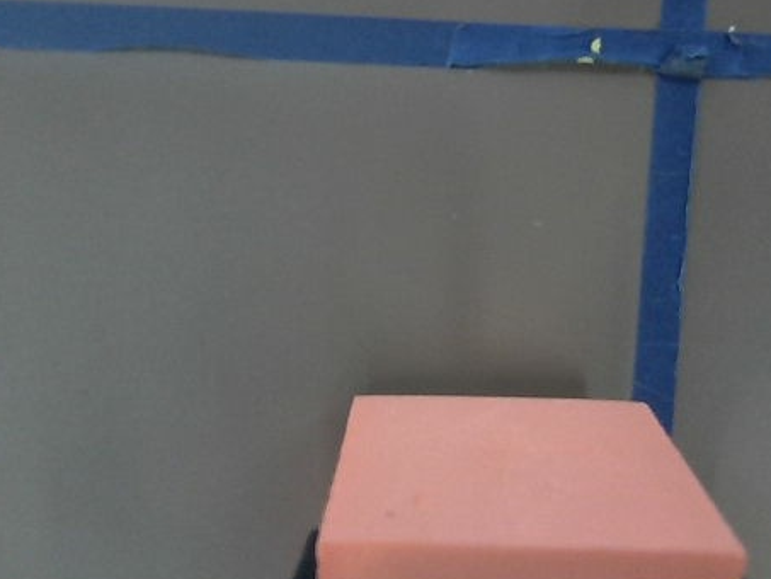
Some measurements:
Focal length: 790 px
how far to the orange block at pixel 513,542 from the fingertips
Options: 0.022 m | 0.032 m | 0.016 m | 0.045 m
0.045 m
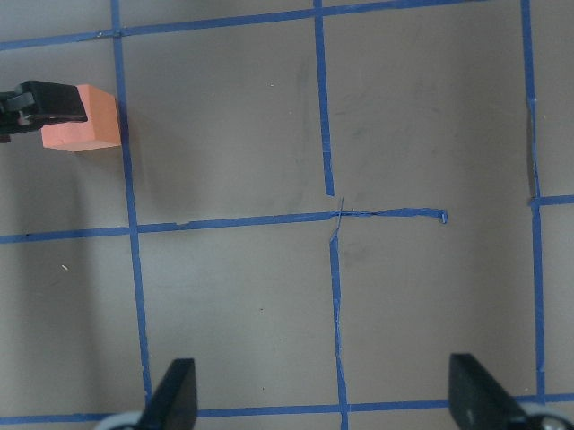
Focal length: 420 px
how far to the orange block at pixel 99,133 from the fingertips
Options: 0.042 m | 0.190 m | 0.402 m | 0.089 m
0.402 m
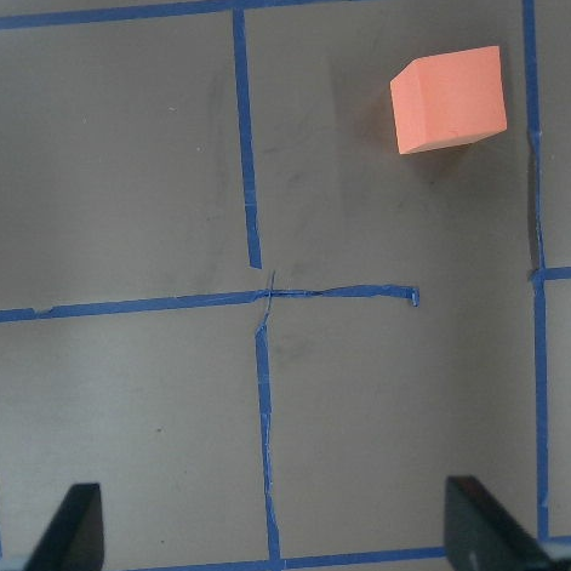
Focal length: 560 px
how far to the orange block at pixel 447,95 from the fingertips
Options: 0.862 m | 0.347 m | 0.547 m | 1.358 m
0.347 m
